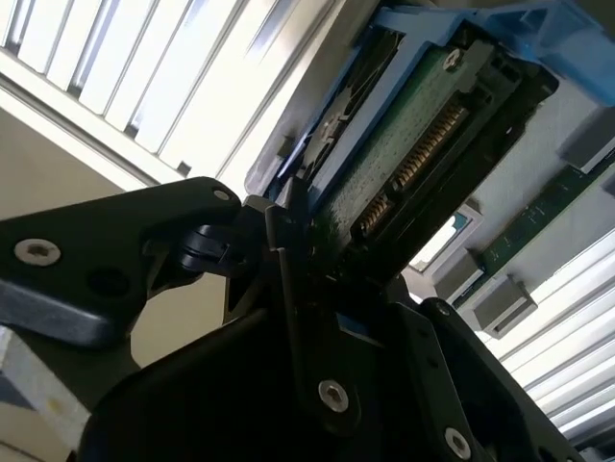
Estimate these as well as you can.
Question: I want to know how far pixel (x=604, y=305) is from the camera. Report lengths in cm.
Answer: 26.2

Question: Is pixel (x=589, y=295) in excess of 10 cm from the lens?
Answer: Yes.

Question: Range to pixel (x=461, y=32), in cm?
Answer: 9.4

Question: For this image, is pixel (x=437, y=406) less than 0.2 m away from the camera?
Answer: Yes.

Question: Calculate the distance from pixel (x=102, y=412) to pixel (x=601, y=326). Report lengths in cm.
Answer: 32.7

